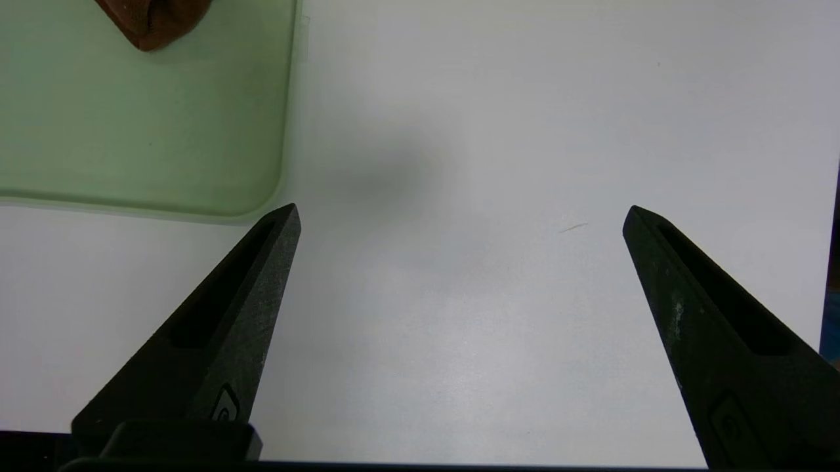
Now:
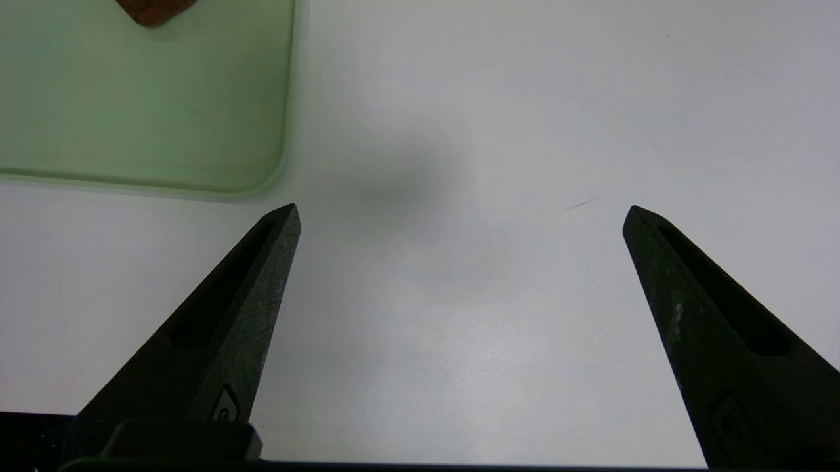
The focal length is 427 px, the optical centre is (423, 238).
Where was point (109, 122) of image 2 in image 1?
[110, 145]
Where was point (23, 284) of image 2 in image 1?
[23, 306]
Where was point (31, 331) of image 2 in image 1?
[31, 352]
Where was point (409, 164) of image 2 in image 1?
[406, 187]
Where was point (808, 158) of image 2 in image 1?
[793, 181]
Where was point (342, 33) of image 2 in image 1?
[341, 57]
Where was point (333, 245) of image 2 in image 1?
[331, 266]
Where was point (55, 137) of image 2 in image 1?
[56, 160]
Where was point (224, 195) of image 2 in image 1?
[224, 217]
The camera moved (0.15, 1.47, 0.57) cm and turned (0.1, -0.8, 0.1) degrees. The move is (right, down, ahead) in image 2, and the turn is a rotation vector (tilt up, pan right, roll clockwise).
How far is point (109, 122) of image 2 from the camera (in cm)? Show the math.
In image 1: (110, 145)
Lens distortion: small
Without the rotation = (110, 145) rotated by (-0.1, 0.8, -0.1) degrees = (119, 147)
Shift in y = 147 - 122 = 25 px
Pixels from centre = 147 - 238 = -91 px
Depth = (focal length · move down - pixels from centre · move ahead) / shift = (427 · 1.47 - (-91) · 0.57) / 25 = (627.69 - (-51.87)) / 25 = 679.56 / 25 = 27.2 cm
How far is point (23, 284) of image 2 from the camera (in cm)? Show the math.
In image 1: (23, 306)
Lens distortion: small
Without the rotation = (23, 306) rotated by (-0.1, 0.8, -0.1) degrees = (34, 307)
Shift in y = 307 - 284 = 23 px
Pixels from centre = 307 - 238 = 69 px
Depth = (focal length · move down - pixels from centre · move ahead) / shift = (427 · 1.47 - 69 · 0.57) / 23 = (627.69 - 39.33) / 23 = 588.36 / 23 = 25.6 cm
